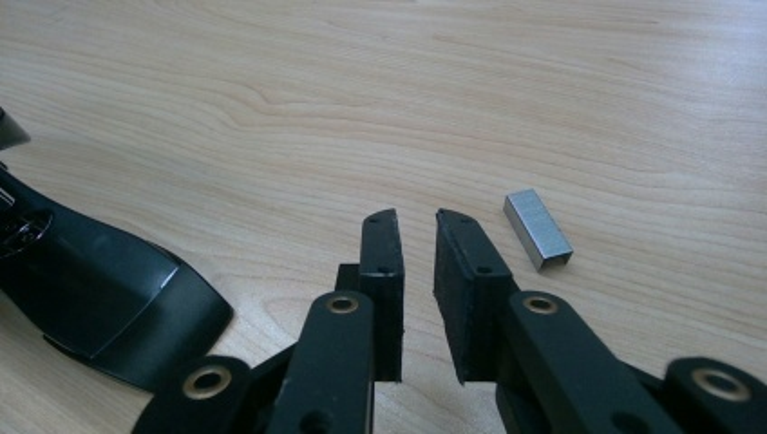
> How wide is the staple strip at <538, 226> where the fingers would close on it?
Around 1.5 cm across.
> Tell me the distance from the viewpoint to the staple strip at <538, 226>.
I'd say 15.9 cm.
